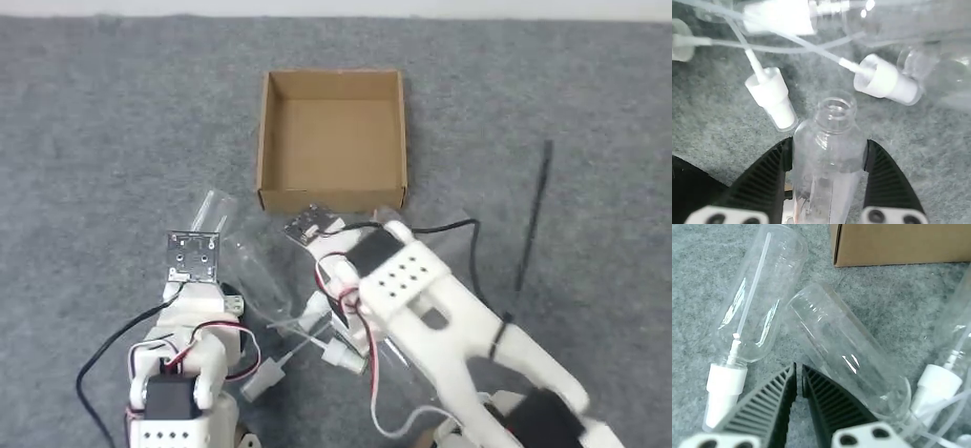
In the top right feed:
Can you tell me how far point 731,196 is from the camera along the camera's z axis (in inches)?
3.24

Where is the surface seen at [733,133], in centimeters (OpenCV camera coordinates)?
(-7.7, 1.8, 17.6)

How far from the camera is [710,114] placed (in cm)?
16.6

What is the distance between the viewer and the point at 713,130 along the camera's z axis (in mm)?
174

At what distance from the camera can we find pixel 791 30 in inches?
4.70

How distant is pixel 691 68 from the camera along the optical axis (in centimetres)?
14.7

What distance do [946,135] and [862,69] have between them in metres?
0.096

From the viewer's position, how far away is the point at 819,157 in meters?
0.116

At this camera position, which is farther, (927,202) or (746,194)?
(927,202)

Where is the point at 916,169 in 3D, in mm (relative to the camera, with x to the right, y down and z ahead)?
(81, 51, 188)

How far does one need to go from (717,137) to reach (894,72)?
0.488ft

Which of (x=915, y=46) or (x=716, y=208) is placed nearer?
(x=716, y=208)

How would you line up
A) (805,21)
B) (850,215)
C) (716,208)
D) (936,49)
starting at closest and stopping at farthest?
(716,208)
(805,21)
(936,49)
(850,215)

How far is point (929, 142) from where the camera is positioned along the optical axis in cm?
17.5

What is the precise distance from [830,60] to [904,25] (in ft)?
0.167

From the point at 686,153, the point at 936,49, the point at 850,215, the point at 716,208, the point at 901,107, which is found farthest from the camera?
the point at 850,215

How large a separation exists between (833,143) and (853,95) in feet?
0.168

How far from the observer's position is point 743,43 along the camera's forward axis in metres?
0.137

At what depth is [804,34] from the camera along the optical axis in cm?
12.8

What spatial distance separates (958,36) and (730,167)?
0.681 feet

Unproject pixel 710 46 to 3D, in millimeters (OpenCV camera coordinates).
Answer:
(-76, -43, 139)

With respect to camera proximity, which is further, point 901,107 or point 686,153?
point 686,153

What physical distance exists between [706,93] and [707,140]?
0.045 meters
